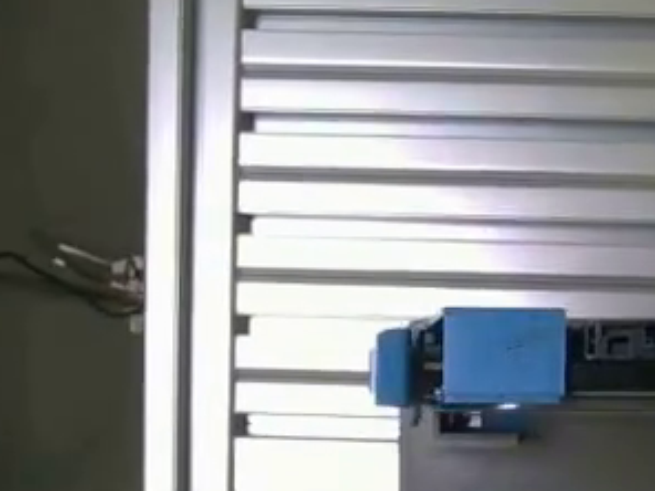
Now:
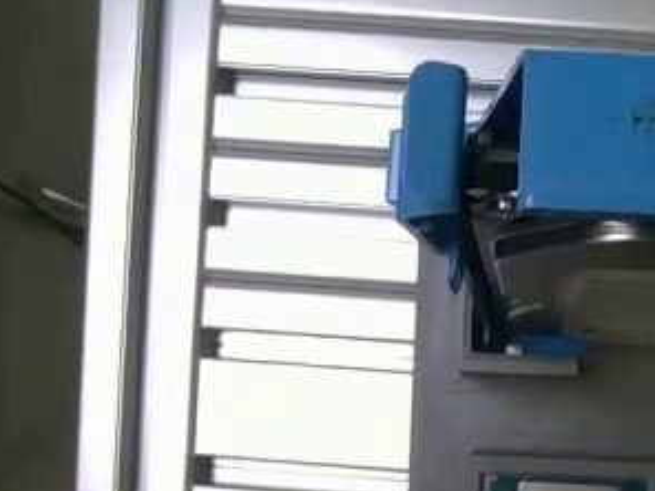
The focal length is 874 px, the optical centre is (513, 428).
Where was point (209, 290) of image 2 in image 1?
[239, 385]
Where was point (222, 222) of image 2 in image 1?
[247, 331]
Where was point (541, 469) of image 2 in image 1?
out of view
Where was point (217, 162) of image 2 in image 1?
[241, 286]
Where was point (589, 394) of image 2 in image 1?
[534, 454]
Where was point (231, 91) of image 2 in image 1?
[249, 231]
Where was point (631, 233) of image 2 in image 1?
[516, 405]
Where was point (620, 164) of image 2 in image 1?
[500, 374]
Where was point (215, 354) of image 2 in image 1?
[246, 433]
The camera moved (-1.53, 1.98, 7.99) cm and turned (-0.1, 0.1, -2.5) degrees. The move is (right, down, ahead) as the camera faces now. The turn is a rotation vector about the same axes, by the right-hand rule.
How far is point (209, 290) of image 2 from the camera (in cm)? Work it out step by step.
In image 1: (239, 385)
Lens distortion: small
With the camera's turn undone = (239, 385) rotated by (0.1, -0.1, 2.5) degrees = (239, 371)
Shift in y = 371 − 290 = 81 px
Pixels from centre = 371 − 428 = -57 px
Depth = (focal length × move down − pixels from centre × move ahead) / shift = (874 × 1.98 − (-57) × 7.99) / 81 = (1730.52 − (-455.43)) / 81 = 2185.95 / 81 = 27.0 cm
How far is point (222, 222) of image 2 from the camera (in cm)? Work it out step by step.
In image 1: (247, 331)
Lens distortion: small
With the camera's turn undone = (247, 331) rotated by (0.1, -0.1, 2.5) degrees = (250, 318)
Shift in y = 318 − 222 = 96 px
Pixels from centre = 318 − 428 = -110 px
Depth = (focal length × move down − pixels from centre × move ahead) / shift = (874 × 1.98 − (-110) × 7.99) / 96 = (1730.52 − (-878.9)) / 96 = 2609.42 / 96 = 27.2 cm
